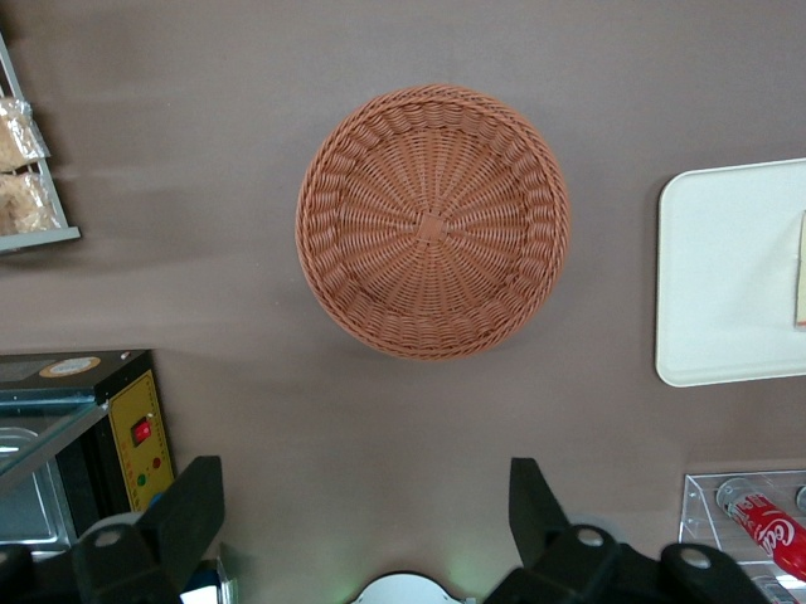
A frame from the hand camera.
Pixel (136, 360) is 0.04 m above the table.
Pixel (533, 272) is 0.04 m above the table.
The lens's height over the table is 0.58 m.
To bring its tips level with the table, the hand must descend 0.44 m.
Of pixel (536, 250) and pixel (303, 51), pixel (536, 250) is higher.
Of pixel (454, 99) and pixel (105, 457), pixel (105, 457) is higher.
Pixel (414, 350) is 0.05 m above the table.
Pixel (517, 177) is 0.02 m above the table.
